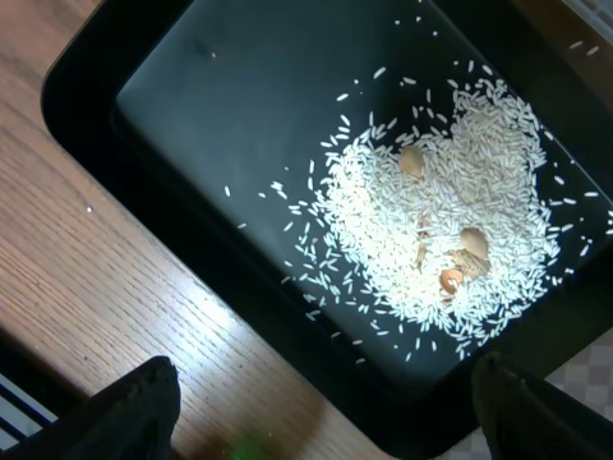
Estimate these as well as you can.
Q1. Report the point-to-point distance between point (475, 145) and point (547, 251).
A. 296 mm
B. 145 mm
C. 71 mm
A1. C.

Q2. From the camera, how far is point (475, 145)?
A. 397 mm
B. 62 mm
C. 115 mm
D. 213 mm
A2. D.

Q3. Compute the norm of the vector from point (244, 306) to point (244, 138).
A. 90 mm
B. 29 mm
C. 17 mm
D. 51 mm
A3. A.

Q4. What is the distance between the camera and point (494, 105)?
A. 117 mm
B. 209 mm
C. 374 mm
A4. B.

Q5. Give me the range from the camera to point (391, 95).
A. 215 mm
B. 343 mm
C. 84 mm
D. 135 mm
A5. A.

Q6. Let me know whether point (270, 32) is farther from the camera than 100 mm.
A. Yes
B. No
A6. A.

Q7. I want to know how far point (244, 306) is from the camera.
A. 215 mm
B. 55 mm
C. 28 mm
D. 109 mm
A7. A.

